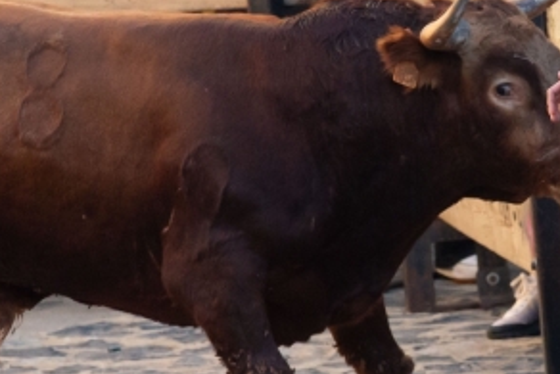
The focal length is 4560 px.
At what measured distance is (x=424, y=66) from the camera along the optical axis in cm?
1336

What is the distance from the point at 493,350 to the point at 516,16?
15.5 feet

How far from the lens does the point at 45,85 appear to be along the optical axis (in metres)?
13.8

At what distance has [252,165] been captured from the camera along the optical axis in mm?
13332

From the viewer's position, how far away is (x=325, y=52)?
1362cm

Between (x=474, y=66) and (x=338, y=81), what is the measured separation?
0.45 metres

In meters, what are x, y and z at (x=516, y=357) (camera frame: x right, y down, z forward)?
(0.92, 0.66, 17.70)

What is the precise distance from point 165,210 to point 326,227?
0.48 metres

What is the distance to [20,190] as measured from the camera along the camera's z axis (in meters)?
13.8

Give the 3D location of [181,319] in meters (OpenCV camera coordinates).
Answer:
(-0.30, 0.40, 13.91)

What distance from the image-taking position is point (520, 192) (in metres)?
13.5

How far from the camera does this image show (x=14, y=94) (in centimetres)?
1385

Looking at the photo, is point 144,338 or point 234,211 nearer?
point 234,211

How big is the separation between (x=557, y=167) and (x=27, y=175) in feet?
5.45

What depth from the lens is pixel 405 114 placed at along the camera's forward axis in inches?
534

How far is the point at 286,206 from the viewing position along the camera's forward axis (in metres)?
13.4

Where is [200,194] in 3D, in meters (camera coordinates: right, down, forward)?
(-0.23, 0.02, 13.32)

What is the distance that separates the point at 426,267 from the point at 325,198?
6105 millimetres

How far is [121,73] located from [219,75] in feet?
1.11

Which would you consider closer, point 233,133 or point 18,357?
point 233,133

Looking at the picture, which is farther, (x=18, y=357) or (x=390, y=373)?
(x=18, y=357)
